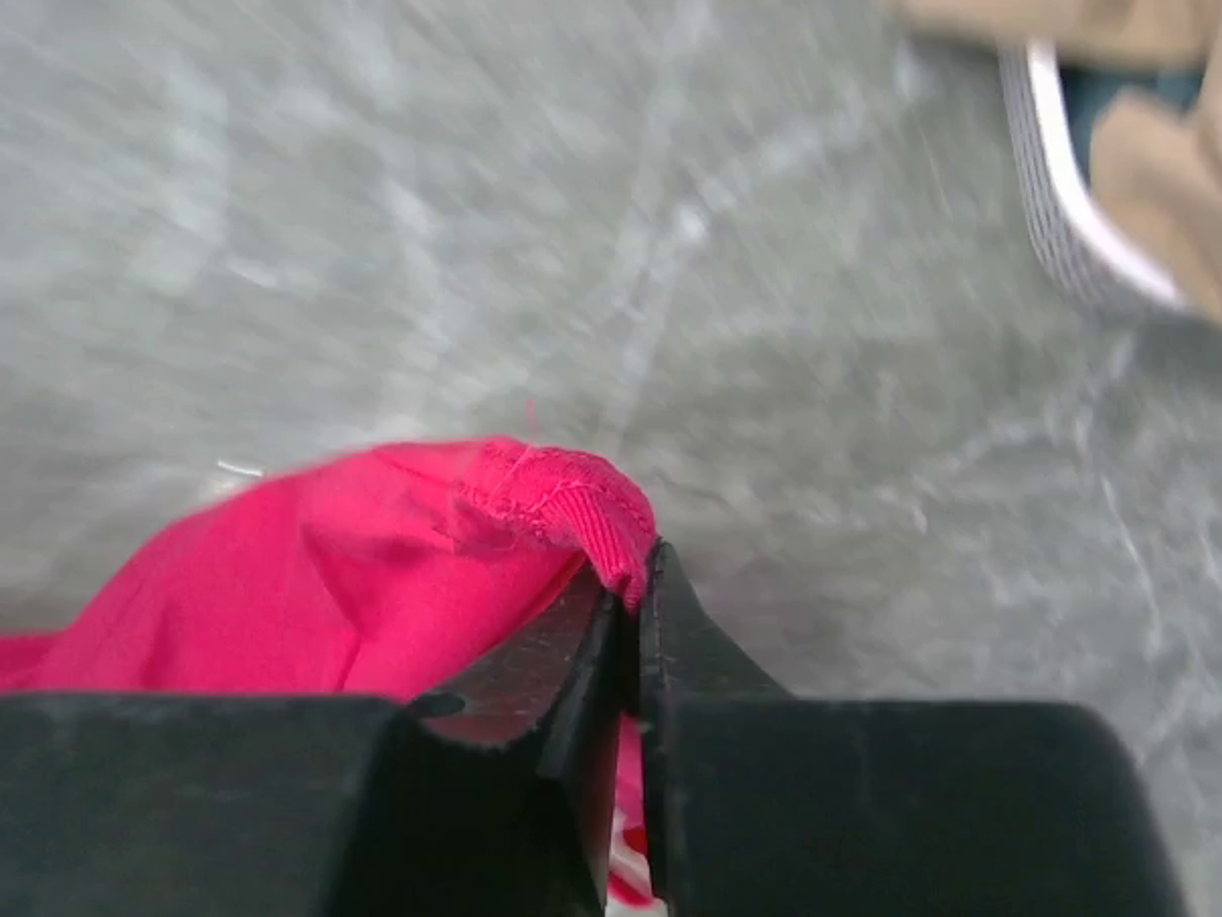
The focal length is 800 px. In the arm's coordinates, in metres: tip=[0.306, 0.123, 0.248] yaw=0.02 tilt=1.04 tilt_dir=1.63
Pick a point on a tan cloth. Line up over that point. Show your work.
Tan cloth: pixel (1107, 21)
Where the gripper would land: (635, 560)
Offset right in the image ≈ 0.162 m
Offset up in the image ≈ 0.205 m
Image right, in the arm's axes = (cos(yaw), sin(yaw)) = (cos(0.02), sin(0.02)) = (1.000, 0.020)
Image up, in the arm's axes = (-sin(yaw), cos(yaw)) = (-0.020, 1.000)
Move = offset right × image right + offset up × image up = 0.162 × (1.000, 0.020) + 0.205 × (-0.020, 1.000) = (0.158, 0.208) m
Goal = tip + move = (0.306, 0.123) + (0.158, 0.208) = (0.464, 0.331) m
Length of the move = √(0.158² + 0.208²) = 0.261 m
Lined up before the move (within 0.02 m)? 0.261 ≥ 0.02, so no
